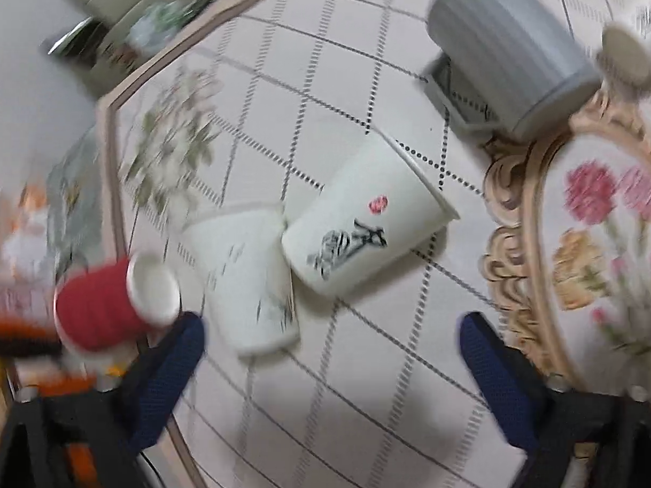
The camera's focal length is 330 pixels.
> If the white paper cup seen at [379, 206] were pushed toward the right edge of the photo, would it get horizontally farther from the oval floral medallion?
no
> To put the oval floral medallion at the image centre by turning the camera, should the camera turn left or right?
right
